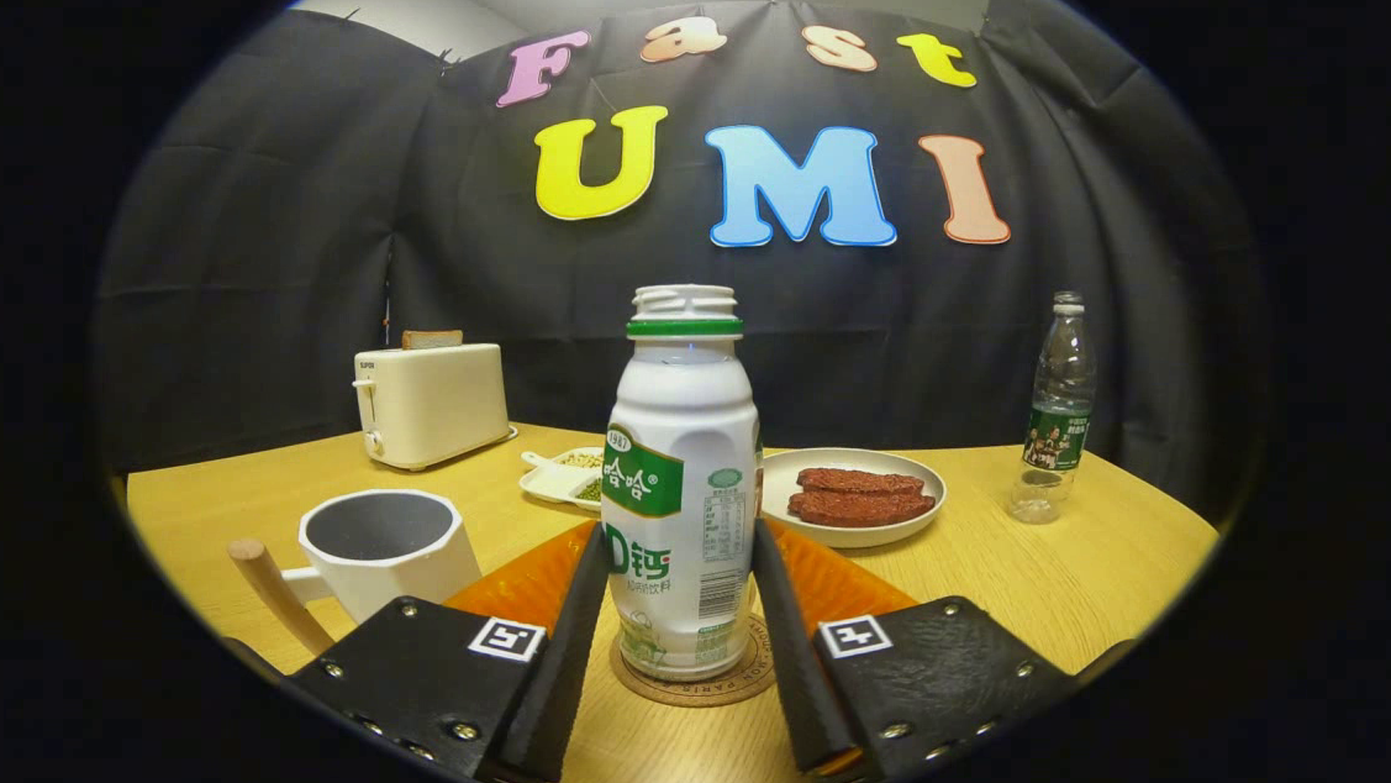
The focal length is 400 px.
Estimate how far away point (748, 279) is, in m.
0.739
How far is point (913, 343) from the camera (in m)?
0.679
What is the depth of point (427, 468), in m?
0.475
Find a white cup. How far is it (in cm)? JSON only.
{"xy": [382, 540], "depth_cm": 13.8}
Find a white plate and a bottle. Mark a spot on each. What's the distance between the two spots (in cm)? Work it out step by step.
White plate: at (858, 460), depth: about 39.1 cm
Bottle: at (678, 511), depth: about 10.9 cm
Difference across the image: about 19.5 cm
Depth difference = 39.1 - 10.9 = 28.2 cm
Total distance = sqrt(difference across the image^2 + depth difference^2) = sqrt(19.5^2 + 28.2^2) = 34.3 cm
